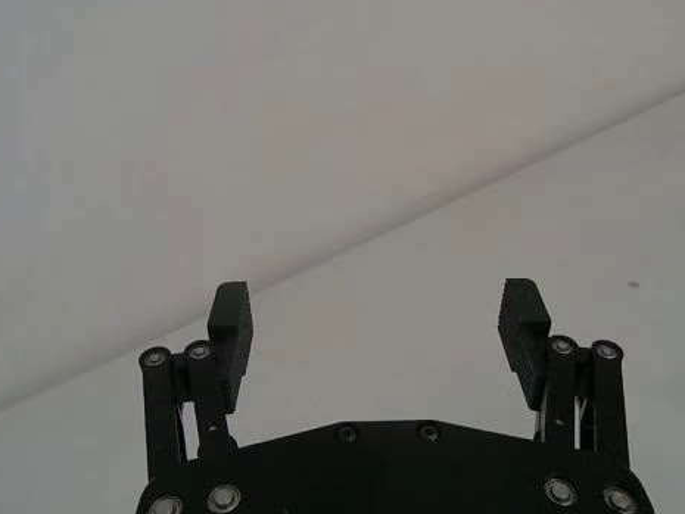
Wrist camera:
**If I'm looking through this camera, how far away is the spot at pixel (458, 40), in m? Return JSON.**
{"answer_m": 0.450}

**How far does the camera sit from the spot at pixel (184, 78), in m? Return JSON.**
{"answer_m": 0.374}

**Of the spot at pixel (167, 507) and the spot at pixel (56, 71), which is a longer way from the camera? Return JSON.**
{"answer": "spot at pixel (56, 71)"}

